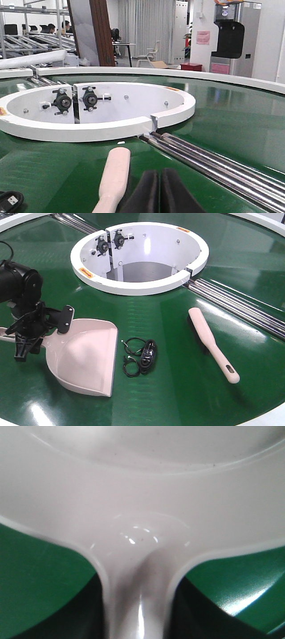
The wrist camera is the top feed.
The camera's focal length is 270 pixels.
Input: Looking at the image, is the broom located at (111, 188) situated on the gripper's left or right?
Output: left
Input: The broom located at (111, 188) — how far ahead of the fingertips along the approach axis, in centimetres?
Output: 19.7
